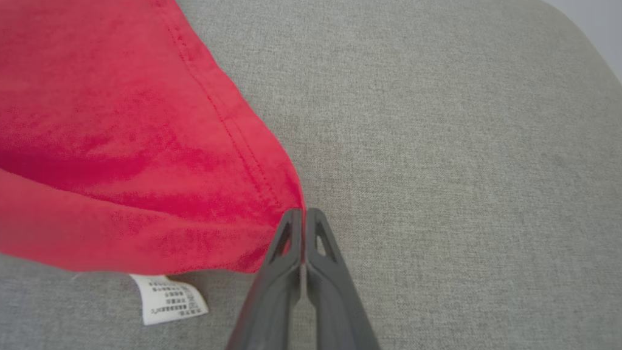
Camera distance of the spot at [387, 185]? Close to 0.147 m.
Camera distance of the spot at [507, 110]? Close to 0.186 m.
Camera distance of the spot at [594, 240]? Close to 0.146 m.
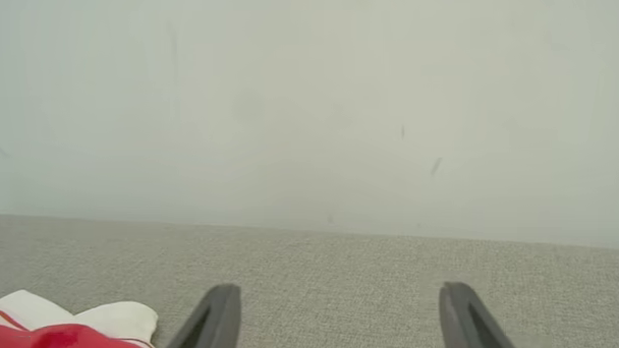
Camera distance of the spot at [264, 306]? Close to 0.298 m.
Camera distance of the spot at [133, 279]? Close to 0.343 m.
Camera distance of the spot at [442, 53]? Close to 0.443 m.
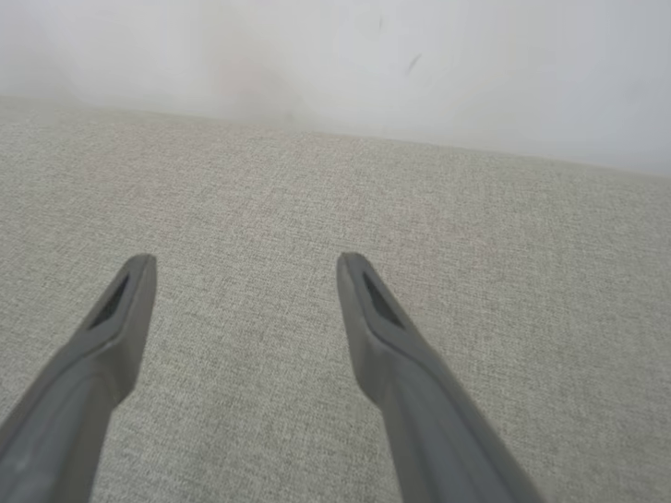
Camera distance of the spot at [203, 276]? Close to 0.196 m.
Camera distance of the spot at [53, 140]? Close to 0.284 m.
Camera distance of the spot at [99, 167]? Close to 0.257 m.
